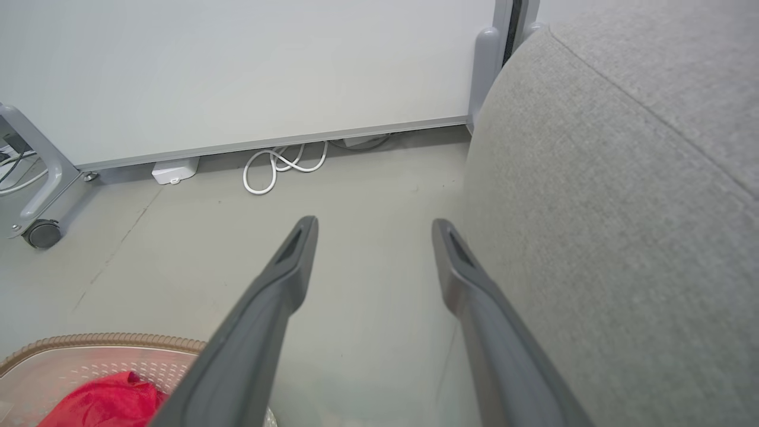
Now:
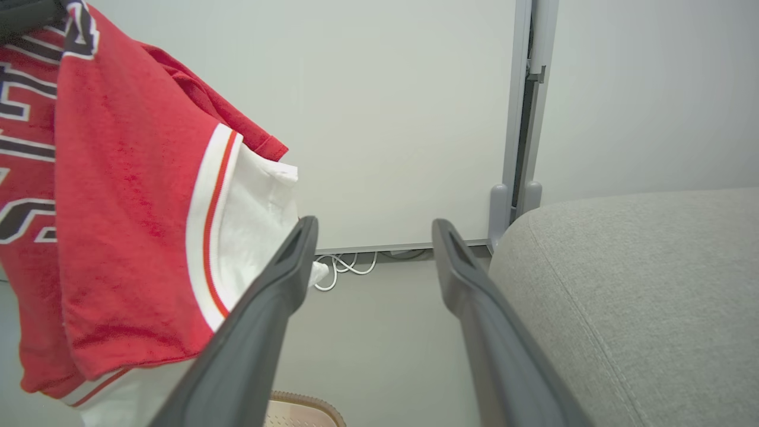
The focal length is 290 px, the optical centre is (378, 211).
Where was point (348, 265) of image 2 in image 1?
[291, 162]
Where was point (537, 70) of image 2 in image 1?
out of view
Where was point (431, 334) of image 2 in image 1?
[394, 237]
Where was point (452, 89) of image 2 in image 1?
out of view
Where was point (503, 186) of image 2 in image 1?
[493, 31]
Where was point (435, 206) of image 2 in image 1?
[398, 68]
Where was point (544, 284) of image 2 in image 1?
[601, 120]
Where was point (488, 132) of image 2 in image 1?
out of view
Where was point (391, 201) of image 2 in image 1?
[335, 62]
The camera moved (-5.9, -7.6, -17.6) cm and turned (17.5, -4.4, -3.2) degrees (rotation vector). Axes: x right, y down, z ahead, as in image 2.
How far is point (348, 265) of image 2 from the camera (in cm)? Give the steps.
Same point in image 1: (291, 162)
Lens distortion: small
Corrected for the turn = (291, 162) rotated by (-17.5, 4.4, 3.2) degrees = (316, 247)
Parallax in x = 316 − 348 = -32 px
Pixels from centre = 316 − 378 = -62 px
Depth = (focal length × move right − pixels from centre × move ahead) ÷ parallax = (290 × (-5.9) − (-62) × (-17.6)) ÷ (-32) = (-1711 − 1091.2) ÷ (-32) = -2802.2 ÷ (-32) = 87.6 cm
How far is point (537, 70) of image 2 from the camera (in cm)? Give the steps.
Same point in image 1: out of view, so can't triangulate
Depth ≈ 58.2 cm
